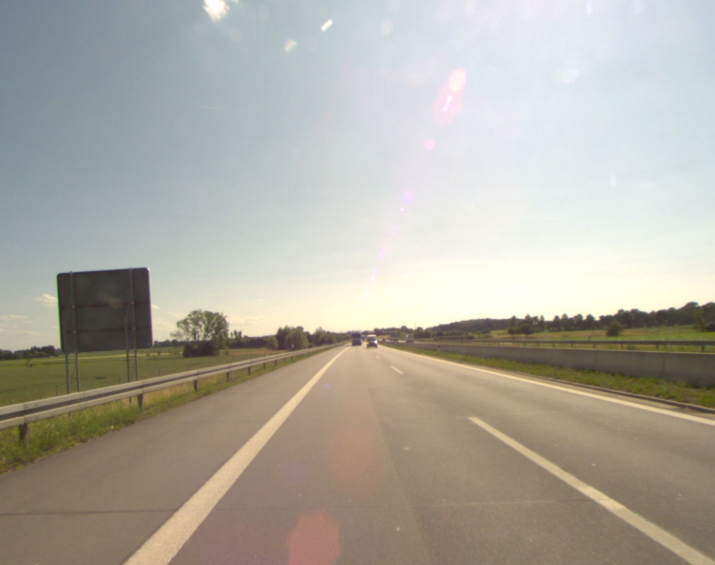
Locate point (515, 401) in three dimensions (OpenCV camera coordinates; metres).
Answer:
(3.94, 2.98, 11.61)

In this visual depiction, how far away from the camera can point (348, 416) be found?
981 cm

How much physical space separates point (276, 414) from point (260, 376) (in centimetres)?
1187

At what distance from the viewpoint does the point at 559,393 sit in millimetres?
12866

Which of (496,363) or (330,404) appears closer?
(330,404)

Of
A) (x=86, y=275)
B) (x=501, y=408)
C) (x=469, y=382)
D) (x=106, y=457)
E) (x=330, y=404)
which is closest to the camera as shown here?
(x=106, y=457)

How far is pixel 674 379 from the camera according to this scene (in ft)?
39.3

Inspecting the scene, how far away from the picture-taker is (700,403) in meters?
9.98

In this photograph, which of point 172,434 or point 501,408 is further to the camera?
point 501,408

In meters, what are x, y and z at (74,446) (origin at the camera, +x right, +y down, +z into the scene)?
(-4.81, 2.76, 7.51)

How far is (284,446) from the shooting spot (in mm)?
7137

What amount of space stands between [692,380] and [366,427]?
27.4 ft

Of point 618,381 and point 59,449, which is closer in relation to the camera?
point 59,449

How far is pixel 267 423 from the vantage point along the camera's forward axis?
361 inches

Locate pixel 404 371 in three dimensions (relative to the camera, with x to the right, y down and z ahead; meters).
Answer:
(2.20, 4.30, 22.21)

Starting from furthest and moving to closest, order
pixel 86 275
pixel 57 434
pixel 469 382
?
1. pixel 469 382
2. pixel 86 275
3. pixel 57 434

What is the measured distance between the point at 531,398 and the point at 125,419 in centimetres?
966

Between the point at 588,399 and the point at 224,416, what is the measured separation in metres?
8.83

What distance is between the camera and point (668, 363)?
12.4m

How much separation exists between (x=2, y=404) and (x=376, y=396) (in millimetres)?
19263

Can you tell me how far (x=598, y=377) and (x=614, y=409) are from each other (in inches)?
208

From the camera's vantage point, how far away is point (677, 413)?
947cm

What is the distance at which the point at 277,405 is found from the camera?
1198 centimetres
